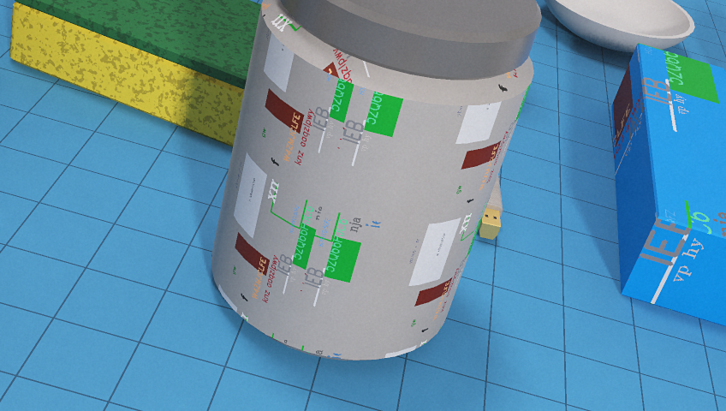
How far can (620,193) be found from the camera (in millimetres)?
489

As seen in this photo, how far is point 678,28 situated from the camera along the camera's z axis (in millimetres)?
664

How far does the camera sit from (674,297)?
42.6 centimetres

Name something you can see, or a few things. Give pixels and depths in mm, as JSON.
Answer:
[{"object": "bowl", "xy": [625, 18], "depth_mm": 689}, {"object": "box", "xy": [672, 182], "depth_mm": 435}]

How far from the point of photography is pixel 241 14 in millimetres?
482

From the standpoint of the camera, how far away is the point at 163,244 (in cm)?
38.7

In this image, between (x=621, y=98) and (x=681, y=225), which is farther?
(x=621, y=98)

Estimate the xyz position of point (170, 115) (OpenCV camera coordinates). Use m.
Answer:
(-0.082, -0.038, 0.454)

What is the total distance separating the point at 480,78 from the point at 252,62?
72 millimetres

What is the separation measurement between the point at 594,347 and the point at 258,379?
0.13m

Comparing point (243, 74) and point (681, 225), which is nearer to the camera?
point (681, 225)

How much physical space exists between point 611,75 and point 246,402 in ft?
1.20

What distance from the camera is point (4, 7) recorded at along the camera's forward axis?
0.51 m

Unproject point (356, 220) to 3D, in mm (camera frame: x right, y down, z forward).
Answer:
(-2, 4, 319)

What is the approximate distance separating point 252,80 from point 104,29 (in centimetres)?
14.1

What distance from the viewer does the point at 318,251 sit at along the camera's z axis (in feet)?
1.07

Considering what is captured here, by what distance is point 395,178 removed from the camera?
0.31m

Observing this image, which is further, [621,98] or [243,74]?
[621,98]
